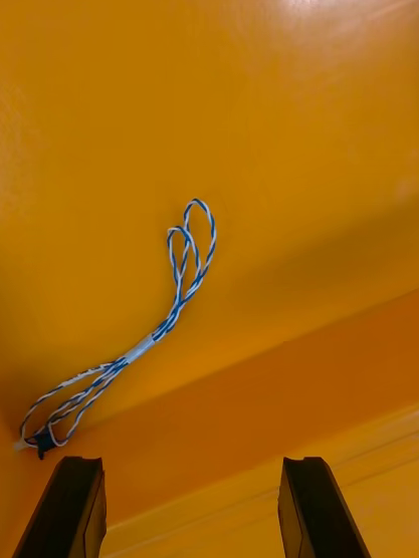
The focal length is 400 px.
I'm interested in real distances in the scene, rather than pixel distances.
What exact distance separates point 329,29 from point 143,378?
18.8 centimetres

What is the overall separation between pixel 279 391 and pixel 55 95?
6.58 inches

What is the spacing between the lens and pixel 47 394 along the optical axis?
0.209m

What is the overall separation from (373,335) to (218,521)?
0.114 metres

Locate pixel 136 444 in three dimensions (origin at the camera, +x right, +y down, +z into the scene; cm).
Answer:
(-3.7, 8.4, 20.0)

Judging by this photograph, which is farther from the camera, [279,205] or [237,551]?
[237,551]

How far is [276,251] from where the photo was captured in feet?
0.656

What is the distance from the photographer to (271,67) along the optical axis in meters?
0.169

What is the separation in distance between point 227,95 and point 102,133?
0.056 metres

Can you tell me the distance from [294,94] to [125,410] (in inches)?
7.19

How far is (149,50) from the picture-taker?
160 mm

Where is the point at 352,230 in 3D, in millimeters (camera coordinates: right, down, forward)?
(72, -24, 201)

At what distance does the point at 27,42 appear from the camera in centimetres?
15.3

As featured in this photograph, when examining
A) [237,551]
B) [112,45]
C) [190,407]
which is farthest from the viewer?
[237,551]

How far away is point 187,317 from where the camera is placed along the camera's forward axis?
206 millimetres

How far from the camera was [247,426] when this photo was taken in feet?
0.604

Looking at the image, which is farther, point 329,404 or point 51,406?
point 51,406

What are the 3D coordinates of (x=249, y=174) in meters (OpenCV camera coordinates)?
(0.018, -0.049, 0.184)

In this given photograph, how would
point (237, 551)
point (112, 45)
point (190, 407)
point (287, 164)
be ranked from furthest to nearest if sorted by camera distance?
point (237, 551) → point (190, 407) → point (287, 164) → point (112, 45)

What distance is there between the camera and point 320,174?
0.189 metres

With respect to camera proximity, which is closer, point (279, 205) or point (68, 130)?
point (68, 130)

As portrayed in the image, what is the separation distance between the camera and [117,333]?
0.667ft

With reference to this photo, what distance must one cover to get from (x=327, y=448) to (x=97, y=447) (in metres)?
0.118
